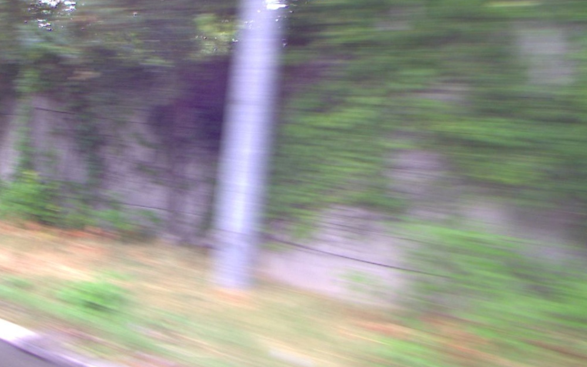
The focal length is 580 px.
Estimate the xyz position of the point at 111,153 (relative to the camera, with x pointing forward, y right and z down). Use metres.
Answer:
(10.64, -3.44, -0.55)

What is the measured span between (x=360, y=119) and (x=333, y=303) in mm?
2007

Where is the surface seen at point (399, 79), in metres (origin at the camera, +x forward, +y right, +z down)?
(6.55, 1.13, -1.09)

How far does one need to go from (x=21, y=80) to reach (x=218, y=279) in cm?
789

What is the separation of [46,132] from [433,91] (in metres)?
6.98

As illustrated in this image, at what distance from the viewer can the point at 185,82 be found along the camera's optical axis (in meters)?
9.48

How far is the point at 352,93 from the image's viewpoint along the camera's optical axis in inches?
268

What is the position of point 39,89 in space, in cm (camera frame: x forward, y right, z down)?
(990, -454, -163)

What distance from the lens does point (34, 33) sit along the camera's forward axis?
1202 centimetres

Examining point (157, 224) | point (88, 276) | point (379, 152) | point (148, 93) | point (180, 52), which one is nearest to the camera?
point (88, 276)

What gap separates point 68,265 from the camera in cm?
679

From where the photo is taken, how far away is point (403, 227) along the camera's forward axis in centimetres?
596

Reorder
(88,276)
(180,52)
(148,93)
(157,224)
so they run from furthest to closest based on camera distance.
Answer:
(148,93)
(157,224)
(180,52)
(88,276)

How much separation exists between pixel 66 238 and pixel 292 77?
4.19 metres

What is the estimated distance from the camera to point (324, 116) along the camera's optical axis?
7.08 meters

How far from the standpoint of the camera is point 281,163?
25.4ft

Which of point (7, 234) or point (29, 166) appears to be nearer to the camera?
point (7, 234)

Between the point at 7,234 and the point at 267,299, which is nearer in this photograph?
the point at 267,299

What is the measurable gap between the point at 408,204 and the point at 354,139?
3.02 ft

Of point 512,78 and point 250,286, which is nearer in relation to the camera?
point 512,78

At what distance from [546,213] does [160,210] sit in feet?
22.2

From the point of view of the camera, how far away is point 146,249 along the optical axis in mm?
8721

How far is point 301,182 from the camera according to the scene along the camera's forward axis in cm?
745
